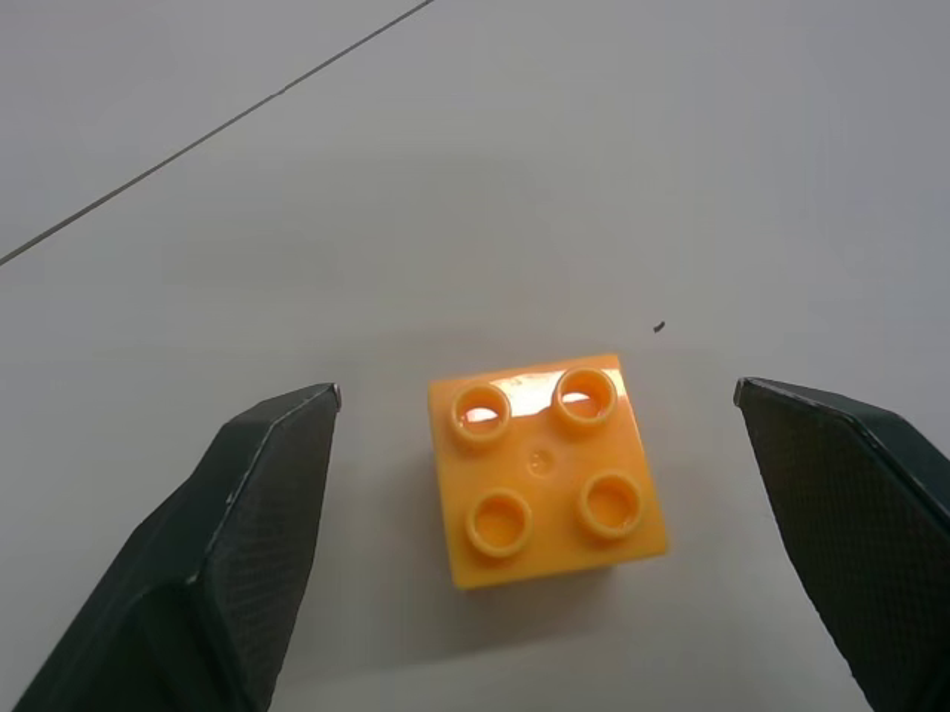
object width the orange-yellow cube (centimeters) = 3.4
